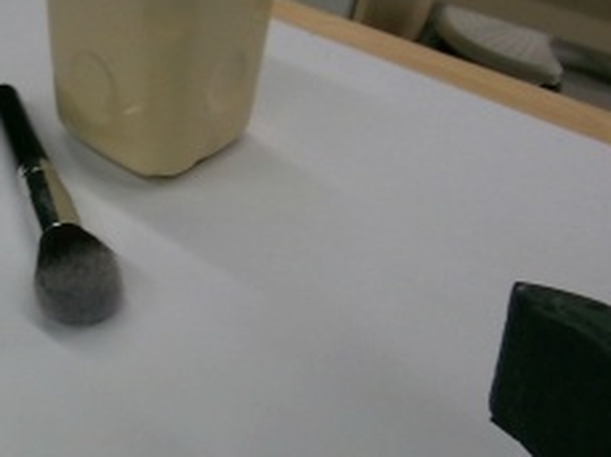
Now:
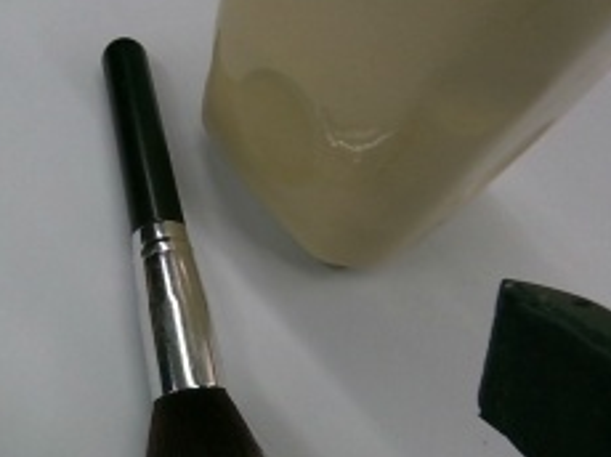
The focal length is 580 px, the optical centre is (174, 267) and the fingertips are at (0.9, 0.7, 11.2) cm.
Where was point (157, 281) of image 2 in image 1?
[34, 182]
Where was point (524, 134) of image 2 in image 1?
[221, 52]
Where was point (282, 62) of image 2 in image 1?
[83, 43]
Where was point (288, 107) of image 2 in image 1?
[95, 70]
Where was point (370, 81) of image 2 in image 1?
[123, 28]
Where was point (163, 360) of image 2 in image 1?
[41, 216]
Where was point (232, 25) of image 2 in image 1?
[55, 34]
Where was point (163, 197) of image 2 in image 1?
[35, 149]
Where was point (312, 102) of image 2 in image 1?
[104, 59]
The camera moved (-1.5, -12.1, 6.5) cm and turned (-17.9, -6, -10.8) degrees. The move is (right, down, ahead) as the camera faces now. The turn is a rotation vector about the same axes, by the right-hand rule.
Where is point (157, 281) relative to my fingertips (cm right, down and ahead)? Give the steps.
Match in image 1: (34, 182)
Lens distortion: small
Corrected for the turn = (34, 182) rotated by (17.9, 6, 10.8) degrees = (123, -37)
Parallax in y = -37 - 281 = -318 px
Pixels from centre = -37 - 267 = -304 px
Depth = (focal length × move down - pixels from centre × move ahead) / parallax = (580 × (-12.1) - (-304) × 6.5) / (-318) = (-7018 - (-1976)) / (-318) = -5042 / (-318) = 15.9 cm
Right of the camera = (x - centre x) × depth / focal length = (157 - 174) × 15.9 / 580 = -0.5 cm
Down from the camera = (y - centre y) × depth / focal length = (281 - 267) × 15.9 / 580 = 0.4 cm
From the fingertips = (right, down, depth) - fingertips = (-0.5, 0.4, 15.9) - (0.9, 0.7, 11.2) = (-1.4, -0.3, 4.7) cm
If I closed now, would that point be between the fingertips? no
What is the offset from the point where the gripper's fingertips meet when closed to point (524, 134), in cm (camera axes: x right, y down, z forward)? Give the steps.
Match in image 1: (221, 52)
Lens distortion: small
Corrected for the turn = (221, 52) rotated by (17.9, 6, 10.8) degrees = (366, -173)
Parallax in y = -173 - 134 = -307 px
Pixels from centre = -173 - 267 = -440 px
Depth = (focal length × move down - pixels from centre × move ahead) / parallax = (580 × (-12.1) - (-440) × 6.5) / (-307) = (-7018 - (-2860)) / (-307) = -4158 / (-307) = 13.5 cm
Right of the camera = (x - centre x) × depth / focal length = (524 - 174) × 13.5 / 580 = 8.1 cm
Down from the camera = (y - centre y) × depth / focal length = (134 - 267) × 13.5 / 580 = -3.1 cm
From the fingertips = (right, down, depth) - fingertips = (8.1, -3.1, 13.5) - (0.9, 0.7, 11.2) = (7.2, -3.8, 2.3) cm
If I closed now, would that point be between the fingertips? no
